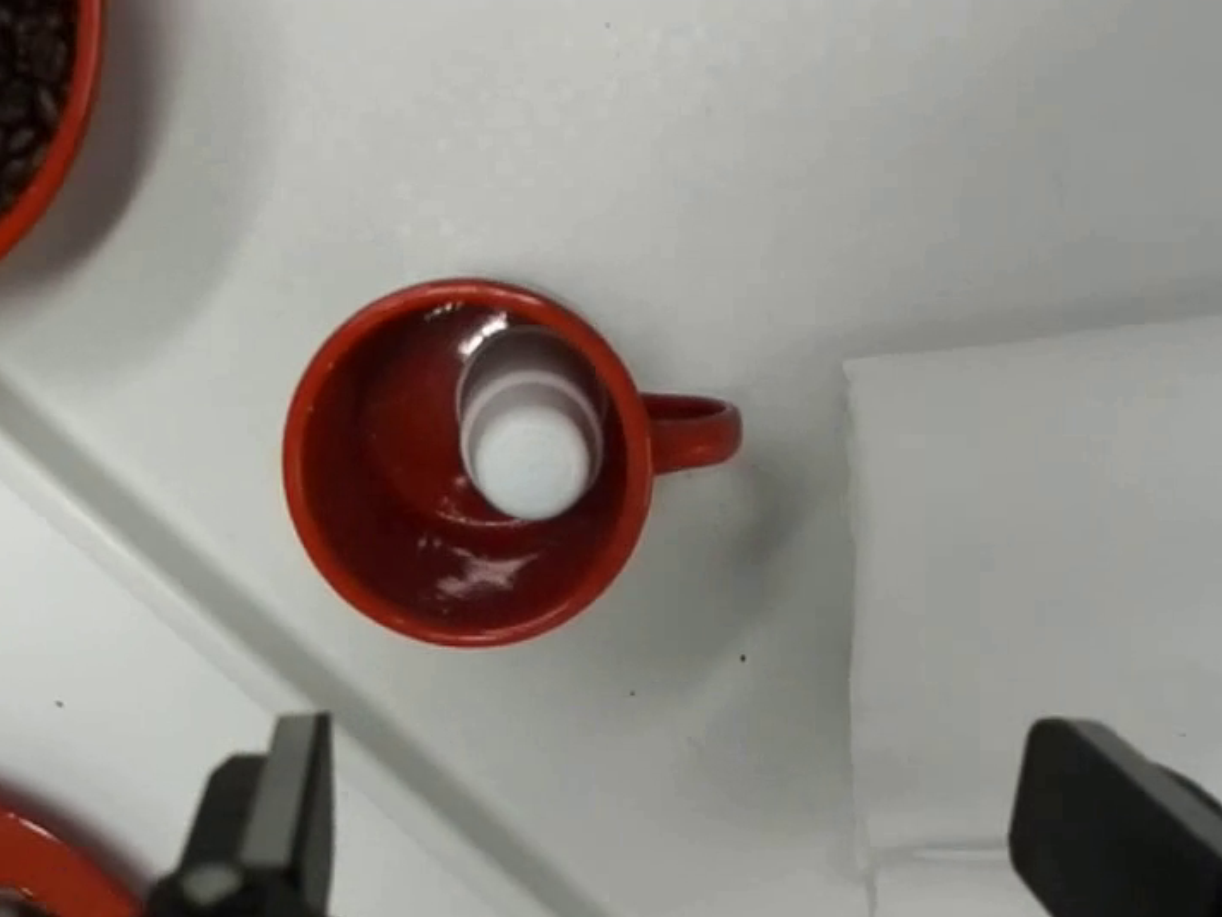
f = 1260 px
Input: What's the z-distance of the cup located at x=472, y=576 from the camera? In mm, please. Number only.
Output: 362
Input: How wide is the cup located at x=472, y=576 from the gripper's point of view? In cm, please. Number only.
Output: 8.9
